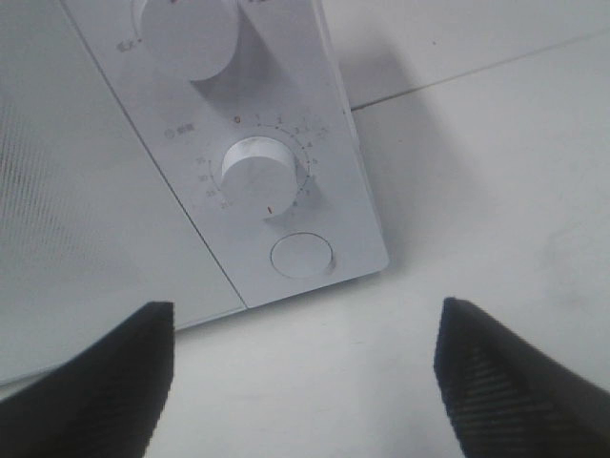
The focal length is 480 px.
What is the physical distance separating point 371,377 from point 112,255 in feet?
0.509

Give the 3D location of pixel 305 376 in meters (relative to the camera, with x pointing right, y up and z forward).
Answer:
(0.000, -0.092, 0.265)

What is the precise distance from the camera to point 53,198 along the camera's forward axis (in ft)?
0.795

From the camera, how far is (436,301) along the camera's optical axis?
0.899ft

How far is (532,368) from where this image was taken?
0.084 meters

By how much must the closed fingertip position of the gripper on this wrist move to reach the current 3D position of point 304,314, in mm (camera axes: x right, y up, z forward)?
(0, -34, 179)

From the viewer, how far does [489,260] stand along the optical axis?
0.285 meters

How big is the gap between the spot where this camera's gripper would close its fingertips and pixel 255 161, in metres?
0.110

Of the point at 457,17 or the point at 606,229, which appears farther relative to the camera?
the point at 457,17

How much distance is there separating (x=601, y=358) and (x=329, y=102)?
0.171 m

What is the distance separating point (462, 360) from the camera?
0.343 feet

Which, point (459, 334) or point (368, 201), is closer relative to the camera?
point (459, 334)

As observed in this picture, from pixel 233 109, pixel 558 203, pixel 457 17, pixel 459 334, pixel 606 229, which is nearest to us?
pixel 459 334

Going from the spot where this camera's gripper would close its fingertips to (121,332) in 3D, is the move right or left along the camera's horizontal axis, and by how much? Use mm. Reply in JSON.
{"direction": "left", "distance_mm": 38}

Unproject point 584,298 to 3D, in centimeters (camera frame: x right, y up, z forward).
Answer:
(14.3, -4.5, 24.7)

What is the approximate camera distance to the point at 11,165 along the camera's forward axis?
0.230 m

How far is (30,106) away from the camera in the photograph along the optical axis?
0.699 feet

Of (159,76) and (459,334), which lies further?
(159,76)

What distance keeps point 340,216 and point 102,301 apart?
15.2 cm

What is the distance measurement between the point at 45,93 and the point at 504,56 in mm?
427

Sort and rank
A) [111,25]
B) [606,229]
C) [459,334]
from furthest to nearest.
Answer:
[606,229] → [111,25] → [459,334]

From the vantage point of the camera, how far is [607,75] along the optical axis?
40.4cm

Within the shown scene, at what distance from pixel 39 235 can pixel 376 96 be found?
0.350m

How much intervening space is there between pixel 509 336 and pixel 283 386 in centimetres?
19.1

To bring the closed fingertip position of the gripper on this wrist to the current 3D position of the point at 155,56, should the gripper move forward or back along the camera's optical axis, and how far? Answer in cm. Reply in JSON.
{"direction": "forward", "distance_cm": 6.5}

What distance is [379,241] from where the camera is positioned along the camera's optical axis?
0.882 feet

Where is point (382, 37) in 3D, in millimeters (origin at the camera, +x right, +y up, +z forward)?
(102, 227, 627)
